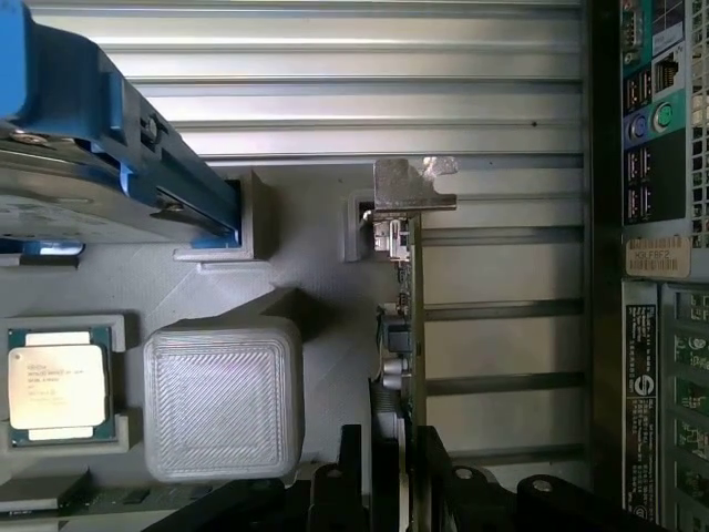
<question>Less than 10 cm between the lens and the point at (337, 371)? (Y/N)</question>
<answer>N</answer>
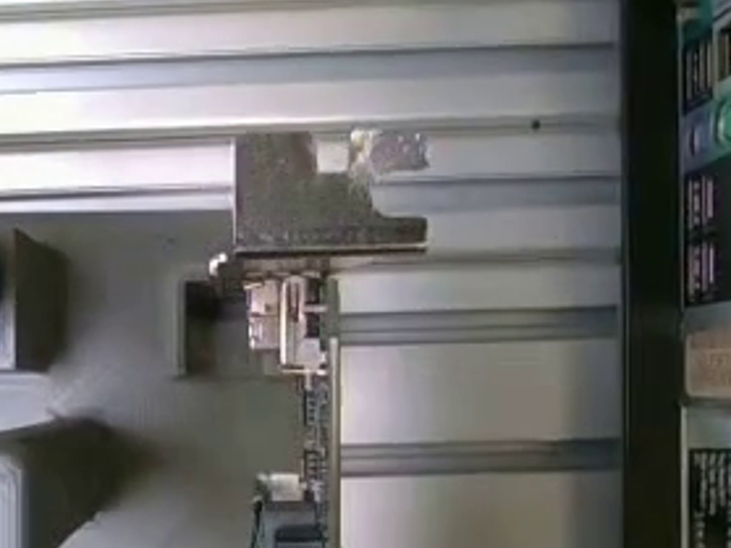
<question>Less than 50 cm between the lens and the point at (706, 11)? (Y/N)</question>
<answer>Y</answer>
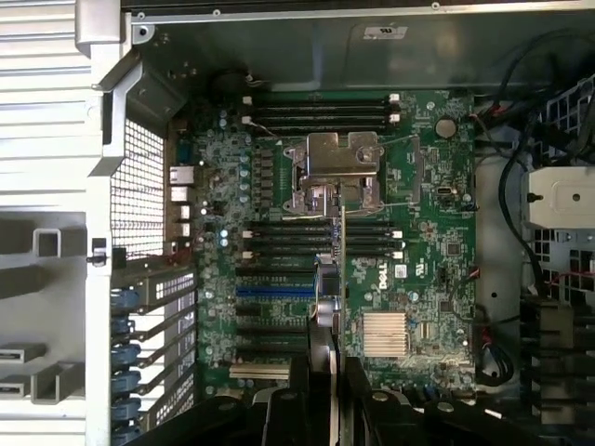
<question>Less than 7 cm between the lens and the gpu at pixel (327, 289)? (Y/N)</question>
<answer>N</answer>
